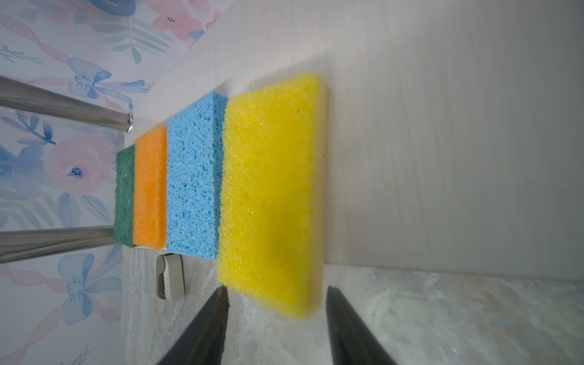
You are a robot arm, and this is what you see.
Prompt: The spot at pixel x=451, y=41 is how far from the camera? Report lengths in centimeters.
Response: 8.4 centimeters from the camera.

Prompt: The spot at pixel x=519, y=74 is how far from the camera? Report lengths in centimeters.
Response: 7.2 centimeters from the camera.

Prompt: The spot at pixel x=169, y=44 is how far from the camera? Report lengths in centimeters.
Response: 35.1 centimeters from the camera.

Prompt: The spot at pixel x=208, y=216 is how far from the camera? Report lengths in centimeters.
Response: 15.4 centimeters from the camera.

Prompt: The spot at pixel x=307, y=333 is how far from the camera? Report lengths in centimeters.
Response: 18.8 centimeters from the camera.

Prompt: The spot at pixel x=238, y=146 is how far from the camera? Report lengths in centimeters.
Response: 13.6 centimeters from the camera.

